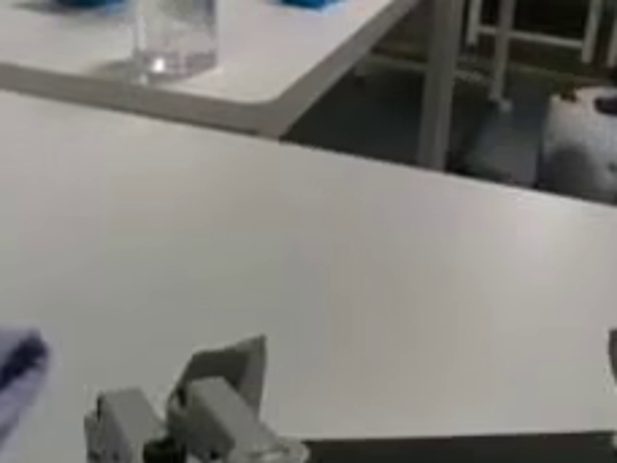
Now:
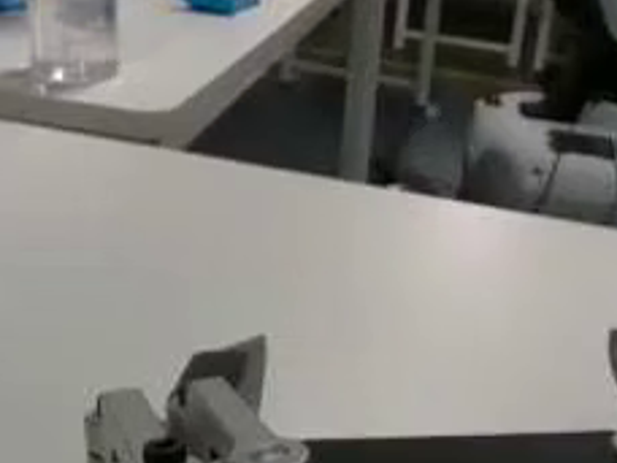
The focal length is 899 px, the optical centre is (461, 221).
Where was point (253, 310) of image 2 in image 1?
[359, 299]
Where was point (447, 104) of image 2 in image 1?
[521, 99]
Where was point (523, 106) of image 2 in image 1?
[599, 102]
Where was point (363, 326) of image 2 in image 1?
[470, 318]
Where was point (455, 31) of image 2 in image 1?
[529, 26]
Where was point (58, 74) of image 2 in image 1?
[158, 65]
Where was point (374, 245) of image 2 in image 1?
[476, 237]
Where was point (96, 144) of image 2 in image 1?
[197, 134]
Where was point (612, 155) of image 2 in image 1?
out of view
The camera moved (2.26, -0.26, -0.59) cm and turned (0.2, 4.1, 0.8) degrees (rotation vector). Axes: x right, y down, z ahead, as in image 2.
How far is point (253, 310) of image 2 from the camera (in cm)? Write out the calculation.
Match in image 1: (359, 299)
Lens distortion: small
Without the rotation = (359, 299) rotated by (-0.2, -4.1, -0.8) degrees = (294, 305)
Parallax in x = 294 - 253 = 41 px
Pixels from centre = 294 - 461 = -167 px
Depth = (focal length * move right - pixels from centre * move ahead) / parallax = (899 * 2.26 - (-167) * (-0.59)) / 41 = (2031.74 - 98.53) / 41 = 1933.21 / 41 = 47.2 cm
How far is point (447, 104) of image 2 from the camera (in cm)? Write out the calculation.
Match in image 1: (521, 99)
Lens distortion: small
Without the rotation = (521, 99) rotated by (-0.2, -4.1, -0.8) degrees = (455, 102)
Parallax in x = 455 - 447 = 8 px, too small to triangulate
Depth ≈ 330.1 cm
